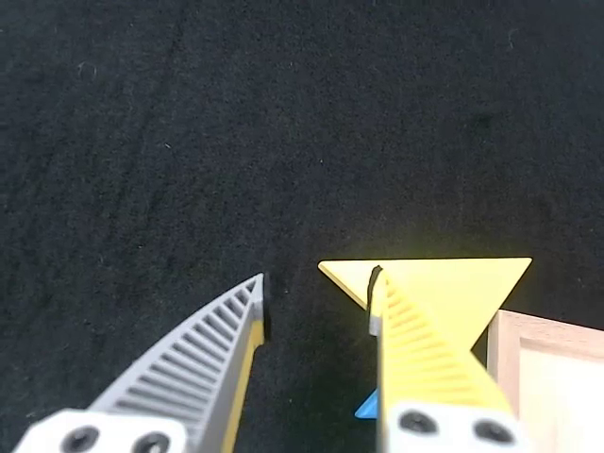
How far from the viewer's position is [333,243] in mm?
180

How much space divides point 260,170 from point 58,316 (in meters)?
0.096

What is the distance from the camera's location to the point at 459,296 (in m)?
0.164

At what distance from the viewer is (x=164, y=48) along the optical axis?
0.198 m

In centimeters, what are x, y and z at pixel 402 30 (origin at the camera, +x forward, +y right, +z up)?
(21.6, 5.5, 9.5)

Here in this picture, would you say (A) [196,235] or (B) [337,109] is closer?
(A) [196,235]

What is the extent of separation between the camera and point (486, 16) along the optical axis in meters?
0.225

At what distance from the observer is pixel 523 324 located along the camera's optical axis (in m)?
0.175

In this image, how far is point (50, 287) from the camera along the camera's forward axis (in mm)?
162

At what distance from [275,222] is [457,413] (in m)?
0.114

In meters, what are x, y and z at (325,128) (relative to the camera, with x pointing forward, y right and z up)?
(0.195, 0.015, 0.042)

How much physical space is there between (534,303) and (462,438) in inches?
5.24

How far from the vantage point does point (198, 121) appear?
18.9 cm

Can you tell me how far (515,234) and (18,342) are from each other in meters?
0.205

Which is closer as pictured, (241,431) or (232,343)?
(232,343)

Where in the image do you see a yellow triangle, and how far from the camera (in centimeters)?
(444, 284), 16.4 centimeters

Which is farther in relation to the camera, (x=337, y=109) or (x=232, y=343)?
(x=337, y=109)

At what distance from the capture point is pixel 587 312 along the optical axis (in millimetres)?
185
